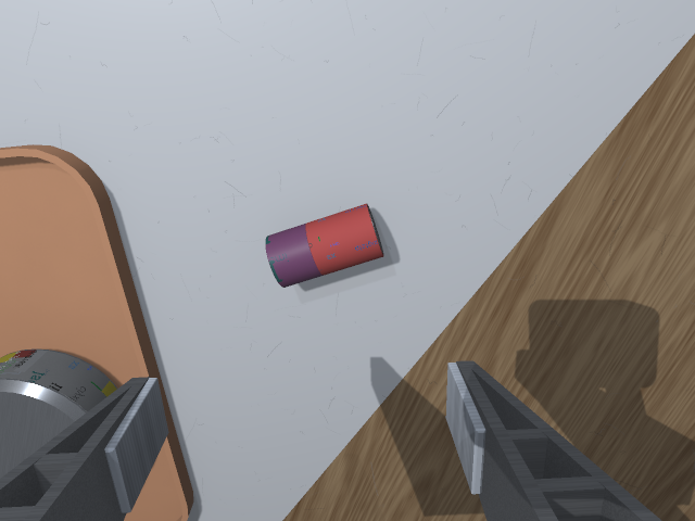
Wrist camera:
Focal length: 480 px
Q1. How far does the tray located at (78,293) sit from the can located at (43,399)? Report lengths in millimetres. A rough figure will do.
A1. Straight line: 53 millimeters.

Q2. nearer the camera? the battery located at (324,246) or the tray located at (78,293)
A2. The battery is closer to the camera.

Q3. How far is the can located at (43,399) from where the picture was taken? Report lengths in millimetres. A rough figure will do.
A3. Approximately 229 millimeters.

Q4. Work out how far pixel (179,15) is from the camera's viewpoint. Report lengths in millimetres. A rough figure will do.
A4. 203 millimeters.

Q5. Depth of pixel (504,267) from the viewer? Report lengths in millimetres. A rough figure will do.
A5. It's 244 millimeters away.

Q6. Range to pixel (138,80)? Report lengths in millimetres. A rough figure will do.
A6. Roughly 212 millimeters.

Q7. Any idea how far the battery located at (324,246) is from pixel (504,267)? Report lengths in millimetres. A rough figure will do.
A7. Just about 96 millimeters.

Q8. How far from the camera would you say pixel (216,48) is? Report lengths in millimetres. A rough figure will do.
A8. Roughly 207 millimeters.

